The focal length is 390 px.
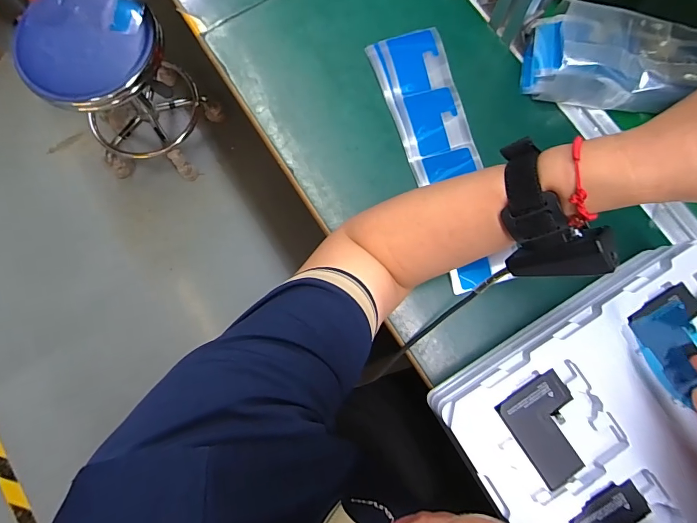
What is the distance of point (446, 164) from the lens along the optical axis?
42.3 centimetres

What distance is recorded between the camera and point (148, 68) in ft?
2.859

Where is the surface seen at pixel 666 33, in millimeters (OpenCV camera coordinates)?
(338, -242, 411)

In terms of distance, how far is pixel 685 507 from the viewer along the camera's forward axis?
297 mm

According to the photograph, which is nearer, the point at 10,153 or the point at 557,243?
the point at 557,243

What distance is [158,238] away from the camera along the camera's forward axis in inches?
45.93

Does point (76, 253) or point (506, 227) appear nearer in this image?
point (506, 227)

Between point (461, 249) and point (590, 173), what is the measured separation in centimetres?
9.9

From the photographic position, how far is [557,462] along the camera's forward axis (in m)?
0.313

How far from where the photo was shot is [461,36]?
0.461 meters

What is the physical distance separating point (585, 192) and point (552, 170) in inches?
0.96

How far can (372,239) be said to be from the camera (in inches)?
12.64

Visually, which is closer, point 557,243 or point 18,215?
point 557,243

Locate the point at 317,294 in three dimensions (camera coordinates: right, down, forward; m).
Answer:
(-0.022, 0.024, 0.276)

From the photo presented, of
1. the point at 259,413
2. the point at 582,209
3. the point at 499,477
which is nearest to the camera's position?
the point at 259,413

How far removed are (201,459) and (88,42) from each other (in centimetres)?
100.3

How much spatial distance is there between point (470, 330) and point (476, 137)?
8.40 inches

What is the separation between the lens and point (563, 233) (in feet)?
0.899

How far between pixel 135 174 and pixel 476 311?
114.6 cm

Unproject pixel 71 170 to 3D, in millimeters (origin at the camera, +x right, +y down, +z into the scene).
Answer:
(-887, -293, 1239)

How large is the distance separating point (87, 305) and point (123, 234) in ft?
0.769

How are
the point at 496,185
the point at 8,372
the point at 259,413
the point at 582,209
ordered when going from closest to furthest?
1. the point at 259,413
2. the point at 582,209
3. the point at 496,185
4. the point at 8,372

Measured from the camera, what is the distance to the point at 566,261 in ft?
0.921
